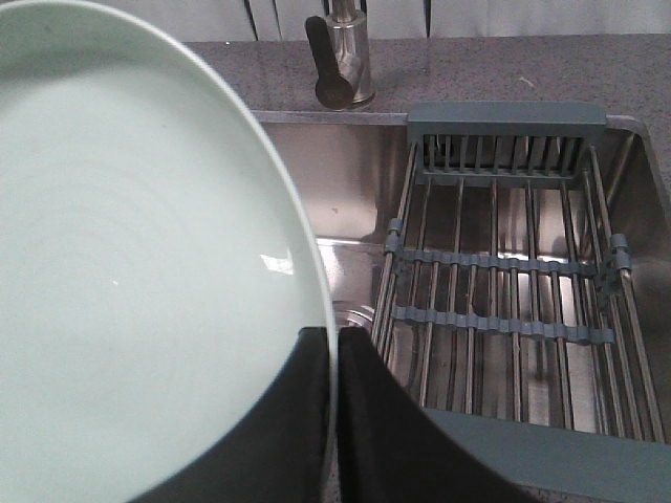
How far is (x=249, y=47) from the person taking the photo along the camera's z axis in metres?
0.738

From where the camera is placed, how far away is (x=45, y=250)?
16.4 cm

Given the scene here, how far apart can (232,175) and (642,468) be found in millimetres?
278

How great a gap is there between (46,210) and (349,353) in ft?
0.386

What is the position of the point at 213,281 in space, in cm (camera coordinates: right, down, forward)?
(-3.6, 1.5, 15.6)

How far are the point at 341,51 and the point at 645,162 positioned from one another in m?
0.310

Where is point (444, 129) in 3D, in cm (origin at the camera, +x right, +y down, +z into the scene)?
(12.0, -11.2, 55.8)

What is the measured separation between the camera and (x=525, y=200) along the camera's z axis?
1.888 ft

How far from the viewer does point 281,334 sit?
0.151 m

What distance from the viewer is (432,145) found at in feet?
1.894

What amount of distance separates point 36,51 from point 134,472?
0.419 feet

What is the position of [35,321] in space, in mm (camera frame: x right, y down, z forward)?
(-92, 27, 162)

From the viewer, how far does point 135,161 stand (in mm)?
161

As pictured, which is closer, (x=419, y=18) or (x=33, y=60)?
(x=33, y=60)

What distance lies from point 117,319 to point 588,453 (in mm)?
268

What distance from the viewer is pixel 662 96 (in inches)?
20.80

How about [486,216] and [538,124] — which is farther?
[486,216]

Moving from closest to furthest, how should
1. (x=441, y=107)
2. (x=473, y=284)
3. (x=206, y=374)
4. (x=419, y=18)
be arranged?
(x=206, y=374) → (x=473, y=284) → (x=441, y=107) → (x=419, y=18)

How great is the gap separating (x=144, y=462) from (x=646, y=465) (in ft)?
0.883

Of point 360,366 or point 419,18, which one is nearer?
point 360,366

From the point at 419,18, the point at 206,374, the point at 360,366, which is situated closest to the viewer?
the point at 360,366

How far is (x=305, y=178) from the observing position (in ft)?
2.180

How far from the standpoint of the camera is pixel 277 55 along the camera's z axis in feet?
2.338
